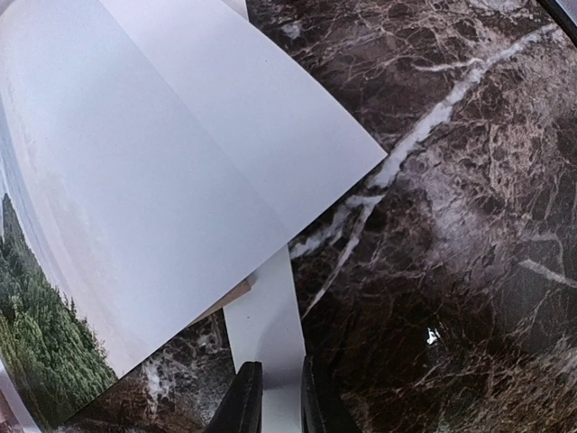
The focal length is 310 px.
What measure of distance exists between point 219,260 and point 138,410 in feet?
0.294

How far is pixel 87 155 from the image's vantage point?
0.115 metres

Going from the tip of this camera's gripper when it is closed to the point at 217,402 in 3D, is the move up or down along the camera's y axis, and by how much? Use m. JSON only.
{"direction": "down", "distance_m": 0.020}

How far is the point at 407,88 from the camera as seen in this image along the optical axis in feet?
0.294

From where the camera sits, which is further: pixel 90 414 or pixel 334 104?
pixel 90 414

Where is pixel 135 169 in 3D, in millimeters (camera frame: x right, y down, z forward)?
(-55, -18, 109)

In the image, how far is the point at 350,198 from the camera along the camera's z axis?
0.094m

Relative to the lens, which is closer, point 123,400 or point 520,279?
point 520,279

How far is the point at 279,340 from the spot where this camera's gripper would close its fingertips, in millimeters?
12

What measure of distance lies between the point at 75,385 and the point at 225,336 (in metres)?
0.098

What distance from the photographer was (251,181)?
3.87 inches

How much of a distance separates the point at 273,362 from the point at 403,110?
0.094 m

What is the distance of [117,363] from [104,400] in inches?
1.37

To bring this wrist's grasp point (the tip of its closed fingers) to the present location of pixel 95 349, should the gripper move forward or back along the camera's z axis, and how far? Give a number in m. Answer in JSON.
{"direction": "forward", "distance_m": 0.020}

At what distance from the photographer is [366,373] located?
0.092 metres

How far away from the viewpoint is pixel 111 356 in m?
0.111

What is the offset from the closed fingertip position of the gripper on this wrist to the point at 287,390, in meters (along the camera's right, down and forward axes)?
(0.002, 0.008, 0.003)

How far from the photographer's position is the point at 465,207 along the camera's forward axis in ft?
0.279

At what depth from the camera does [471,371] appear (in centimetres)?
8.3

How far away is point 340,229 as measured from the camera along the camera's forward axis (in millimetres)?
94

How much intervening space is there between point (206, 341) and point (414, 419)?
0.082 m

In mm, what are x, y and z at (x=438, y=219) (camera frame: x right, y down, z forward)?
(49, 1, 87)

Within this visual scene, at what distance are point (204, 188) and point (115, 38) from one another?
92 millimetres

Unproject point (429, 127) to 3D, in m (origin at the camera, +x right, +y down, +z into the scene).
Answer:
(0.048, -0.029, 0.088)

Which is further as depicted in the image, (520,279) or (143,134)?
(143,134)
